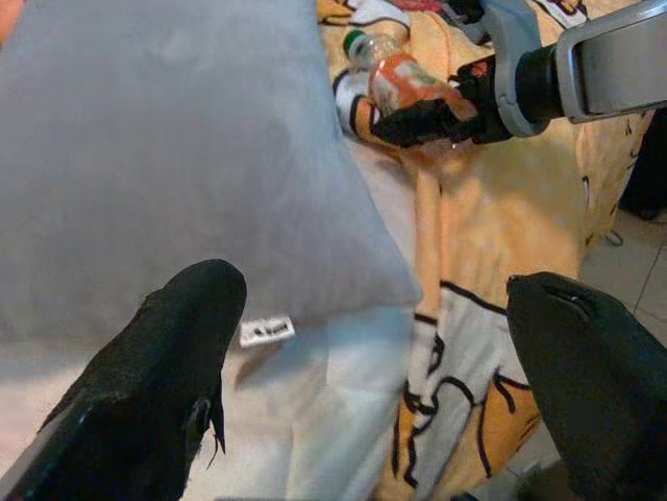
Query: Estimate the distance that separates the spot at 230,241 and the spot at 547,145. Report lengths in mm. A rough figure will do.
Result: about 303 millimeters
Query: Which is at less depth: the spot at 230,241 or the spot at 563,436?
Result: the spot at 563,436
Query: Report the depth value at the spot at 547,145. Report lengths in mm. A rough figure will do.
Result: about 374 millimeters
